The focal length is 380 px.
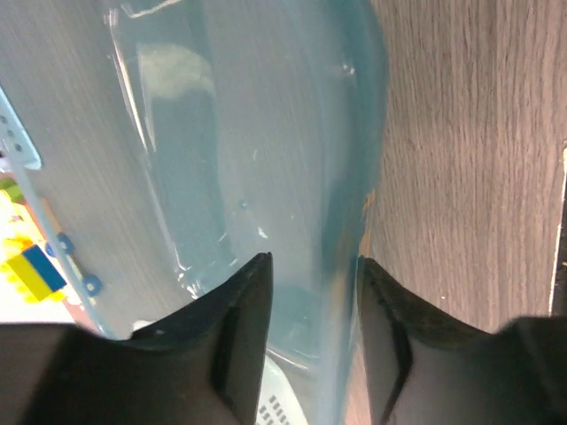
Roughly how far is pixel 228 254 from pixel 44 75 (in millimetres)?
223

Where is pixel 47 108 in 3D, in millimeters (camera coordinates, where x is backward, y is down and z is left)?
(-376, -97, 218)

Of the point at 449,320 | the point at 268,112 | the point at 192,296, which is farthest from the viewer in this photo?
the point at 192,296

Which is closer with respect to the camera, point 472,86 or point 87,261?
point 472,86

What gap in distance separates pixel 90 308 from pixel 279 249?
40.1cm

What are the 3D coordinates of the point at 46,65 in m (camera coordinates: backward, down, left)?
(-0.341, -0.124, 0.198)

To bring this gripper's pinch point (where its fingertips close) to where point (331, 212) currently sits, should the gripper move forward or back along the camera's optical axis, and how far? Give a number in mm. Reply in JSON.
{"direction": "forward", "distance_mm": 94}

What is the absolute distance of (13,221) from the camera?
0.544m

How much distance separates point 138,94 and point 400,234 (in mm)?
214

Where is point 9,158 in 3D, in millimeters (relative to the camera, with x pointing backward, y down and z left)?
(-419, -55, 280)

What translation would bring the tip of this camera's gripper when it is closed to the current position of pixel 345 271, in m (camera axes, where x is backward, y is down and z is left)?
(-0.114, 0.022, -0.032)

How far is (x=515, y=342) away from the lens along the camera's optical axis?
0.034 metres

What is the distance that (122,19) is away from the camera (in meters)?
0.262

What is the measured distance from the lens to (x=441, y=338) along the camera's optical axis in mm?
65

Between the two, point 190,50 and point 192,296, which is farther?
point 192,296

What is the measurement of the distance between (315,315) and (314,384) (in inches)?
3.95

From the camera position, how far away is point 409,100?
0.592 feet

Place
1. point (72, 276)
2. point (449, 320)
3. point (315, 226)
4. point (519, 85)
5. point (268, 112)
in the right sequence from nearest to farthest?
point (449, 320)
point (519, 85)
point (268, 112)
point (315, 226)
point (72, 276)

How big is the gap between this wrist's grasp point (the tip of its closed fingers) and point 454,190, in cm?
9.2

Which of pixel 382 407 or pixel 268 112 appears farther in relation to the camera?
pixel 268 112

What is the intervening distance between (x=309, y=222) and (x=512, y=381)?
0.737 ft

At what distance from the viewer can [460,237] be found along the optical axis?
0.201 m

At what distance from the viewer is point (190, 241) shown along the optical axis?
35.7cm

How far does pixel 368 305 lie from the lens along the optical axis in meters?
0.110

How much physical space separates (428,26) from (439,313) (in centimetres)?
13.1

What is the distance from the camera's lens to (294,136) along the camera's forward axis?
0.231 m

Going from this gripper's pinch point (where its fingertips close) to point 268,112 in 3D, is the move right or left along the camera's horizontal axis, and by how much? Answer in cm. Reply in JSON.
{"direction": "left", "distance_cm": 2.0}
